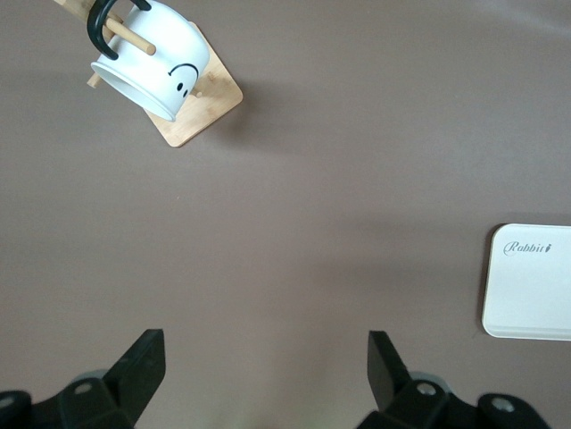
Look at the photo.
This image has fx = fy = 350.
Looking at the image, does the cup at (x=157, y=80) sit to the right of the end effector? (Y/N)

N

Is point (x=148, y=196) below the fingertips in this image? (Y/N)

N

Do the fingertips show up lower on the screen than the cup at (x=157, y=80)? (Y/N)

Y

